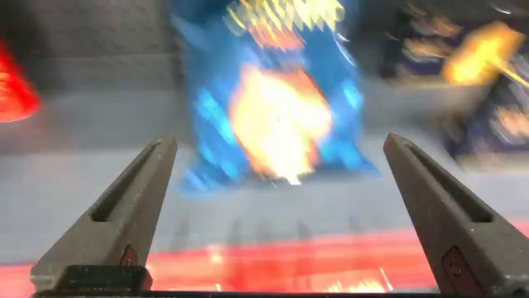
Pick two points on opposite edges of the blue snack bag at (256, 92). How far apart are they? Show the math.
Real span ≈ 16.5 cm
Endpoints: (191, 96), (357, 87)
Apparent span = sqrt((357 - 191)^2 + (96 - 87)^2) = 166 px
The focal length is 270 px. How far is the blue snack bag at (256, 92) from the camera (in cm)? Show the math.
Depth = focal length * real span / apparent span = 270 * 16.5 / 166 = 26.8 cm
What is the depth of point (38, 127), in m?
0.377
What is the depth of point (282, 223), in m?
0.258
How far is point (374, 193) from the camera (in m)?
0.283
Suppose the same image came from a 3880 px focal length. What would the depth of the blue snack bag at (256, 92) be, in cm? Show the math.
Depth = focal length * real span / apparent span = 3880 * 16.5 / 166 = 385.7 cm
